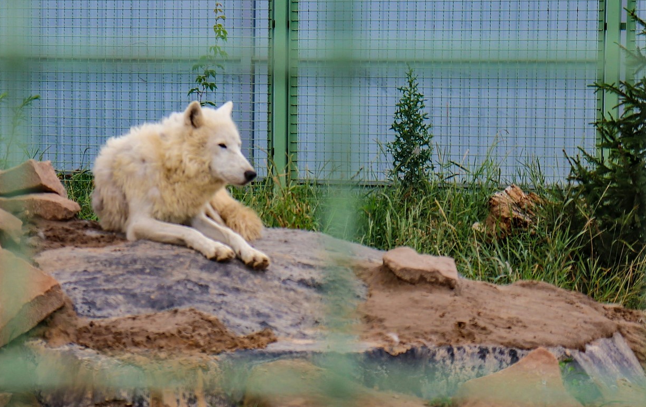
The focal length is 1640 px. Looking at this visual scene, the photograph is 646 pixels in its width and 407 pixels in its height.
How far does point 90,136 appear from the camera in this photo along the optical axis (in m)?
13.3

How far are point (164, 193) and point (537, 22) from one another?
430cm

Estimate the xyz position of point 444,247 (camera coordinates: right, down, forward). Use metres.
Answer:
(0.84, 0.31, 11.33)

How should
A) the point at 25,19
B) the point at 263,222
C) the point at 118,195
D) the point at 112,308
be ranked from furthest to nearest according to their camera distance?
the point at 263,222, the point at 118,195, the point at 112,308, the point at 25,19

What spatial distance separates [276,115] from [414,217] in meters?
1.74

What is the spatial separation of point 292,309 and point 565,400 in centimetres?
277

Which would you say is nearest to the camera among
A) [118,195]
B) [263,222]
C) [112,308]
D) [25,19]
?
[25,19]

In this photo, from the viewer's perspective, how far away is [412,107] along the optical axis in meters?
12.3

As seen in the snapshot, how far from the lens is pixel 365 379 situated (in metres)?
6.66

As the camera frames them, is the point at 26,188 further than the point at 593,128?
No

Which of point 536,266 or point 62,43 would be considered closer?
point 62,43

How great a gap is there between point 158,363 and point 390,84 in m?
7.73

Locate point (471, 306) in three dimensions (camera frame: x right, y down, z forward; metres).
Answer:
(0.72, 0.50, 7.95)

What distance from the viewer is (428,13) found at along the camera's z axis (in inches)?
500

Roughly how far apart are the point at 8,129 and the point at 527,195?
835 centimetres

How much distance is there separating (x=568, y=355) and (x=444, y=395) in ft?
2.32

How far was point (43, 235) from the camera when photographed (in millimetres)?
8947

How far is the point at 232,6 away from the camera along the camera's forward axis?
12.9 m

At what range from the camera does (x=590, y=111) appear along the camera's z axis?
12.7 m

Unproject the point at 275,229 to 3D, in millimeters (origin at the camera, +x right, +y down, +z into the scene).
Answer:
(-299, 165, 10267)

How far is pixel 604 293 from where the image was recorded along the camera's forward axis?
10.4 metres

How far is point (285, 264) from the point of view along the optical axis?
28.3 feet
